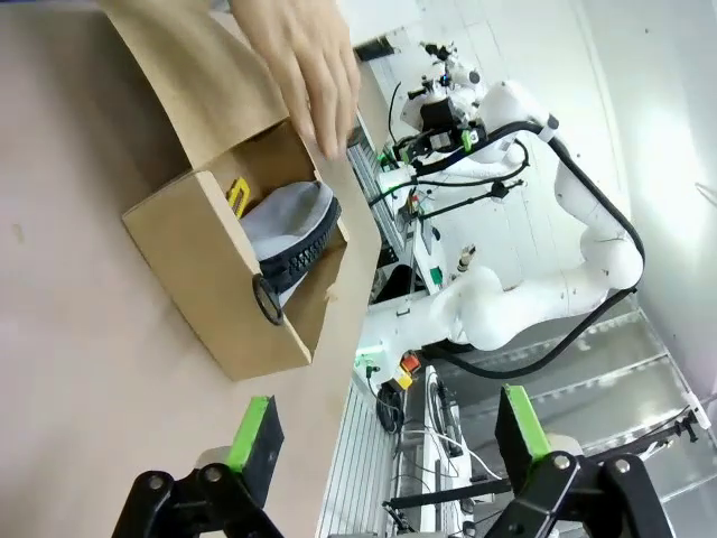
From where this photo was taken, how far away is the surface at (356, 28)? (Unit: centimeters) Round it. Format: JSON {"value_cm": 184}
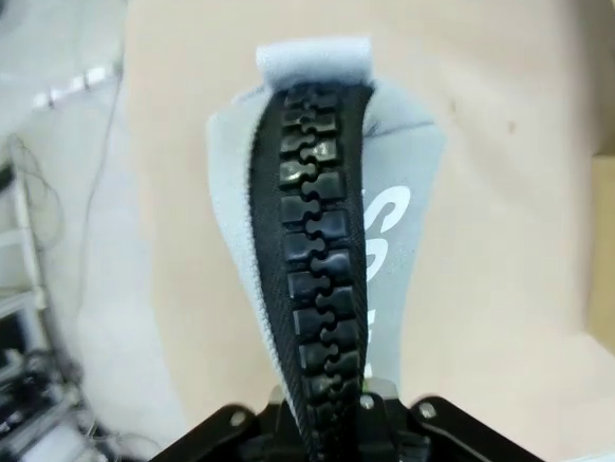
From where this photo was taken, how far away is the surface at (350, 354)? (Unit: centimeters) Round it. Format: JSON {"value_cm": 8}
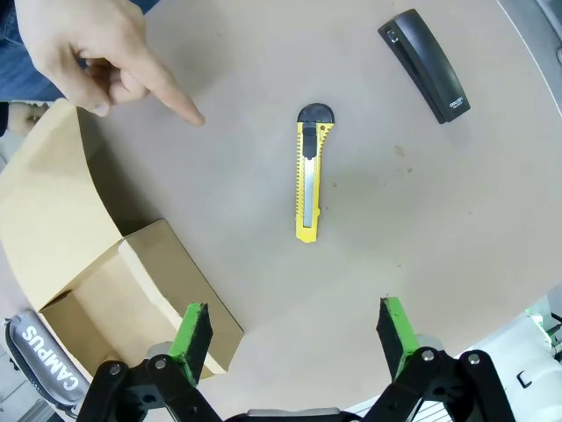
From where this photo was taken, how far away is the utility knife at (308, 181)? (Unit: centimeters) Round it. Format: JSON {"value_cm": 33}
